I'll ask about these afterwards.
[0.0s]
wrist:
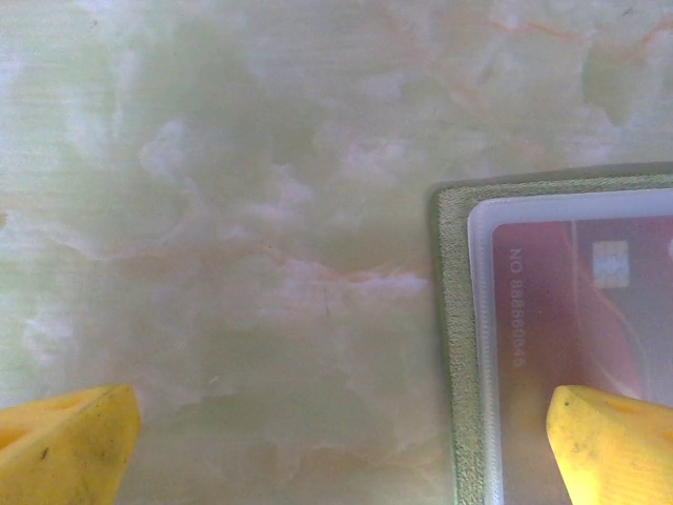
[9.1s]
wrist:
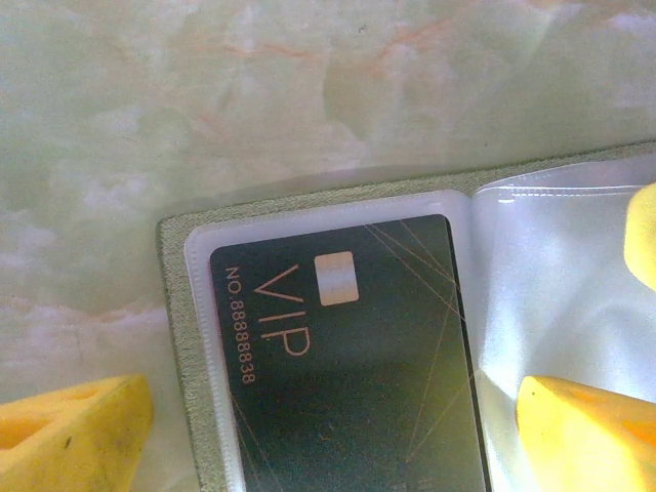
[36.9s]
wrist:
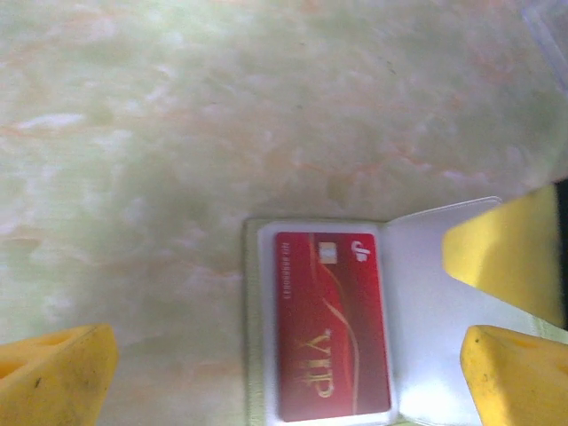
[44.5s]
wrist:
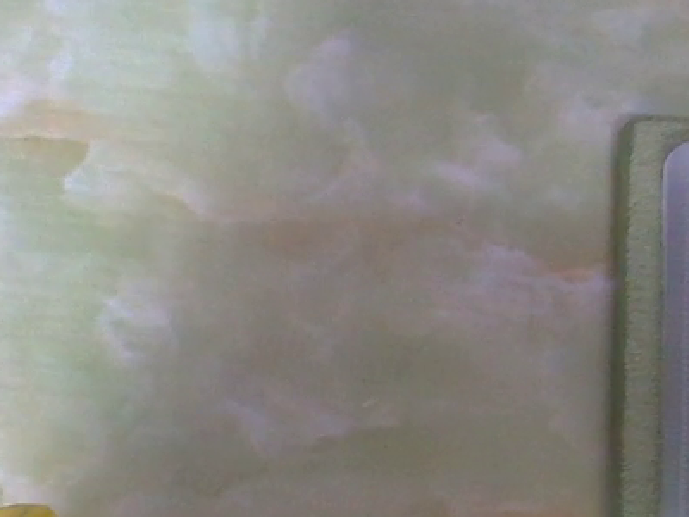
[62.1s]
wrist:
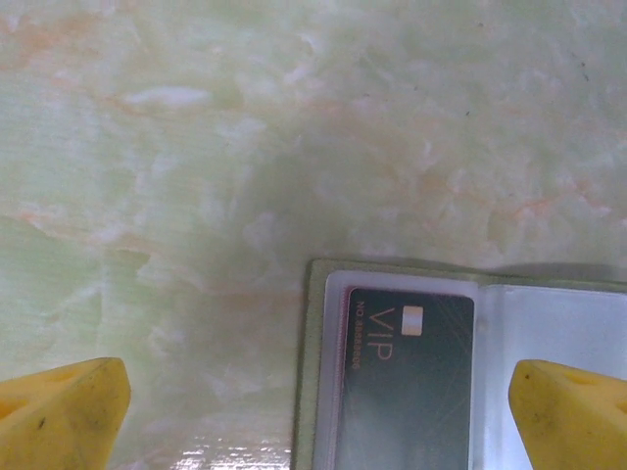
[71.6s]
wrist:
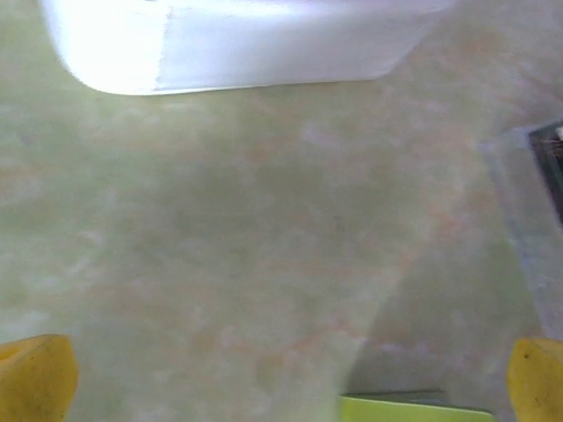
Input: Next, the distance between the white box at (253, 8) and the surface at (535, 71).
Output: Around 33.7 cm.
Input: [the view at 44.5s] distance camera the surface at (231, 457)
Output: Around 11.3 cm.
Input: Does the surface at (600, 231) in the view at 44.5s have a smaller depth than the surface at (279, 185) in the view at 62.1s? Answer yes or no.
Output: Yes.
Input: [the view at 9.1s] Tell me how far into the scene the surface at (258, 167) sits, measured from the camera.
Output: Around 10.0 cm.
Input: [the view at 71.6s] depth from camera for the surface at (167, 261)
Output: Around 24.2 cm.
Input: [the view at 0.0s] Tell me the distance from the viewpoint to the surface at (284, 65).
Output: Around 10.1 cm.
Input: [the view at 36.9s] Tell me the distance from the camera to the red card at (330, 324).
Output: Around 16.9 cm.
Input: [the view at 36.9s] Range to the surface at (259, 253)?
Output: Around 18.1 cm.
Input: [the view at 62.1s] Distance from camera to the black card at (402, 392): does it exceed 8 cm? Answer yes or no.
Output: Yes.
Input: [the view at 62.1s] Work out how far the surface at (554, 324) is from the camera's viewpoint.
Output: Around 16.2 cm.
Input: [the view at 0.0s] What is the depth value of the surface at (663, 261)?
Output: Around 10.2 cm.
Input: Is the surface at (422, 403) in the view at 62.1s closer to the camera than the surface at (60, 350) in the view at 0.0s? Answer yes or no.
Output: No.
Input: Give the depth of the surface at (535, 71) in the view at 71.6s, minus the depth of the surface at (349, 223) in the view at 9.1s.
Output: 31.9 cm.
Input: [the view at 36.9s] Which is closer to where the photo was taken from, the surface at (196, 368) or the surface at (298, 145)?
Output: The surface at (196, 368).
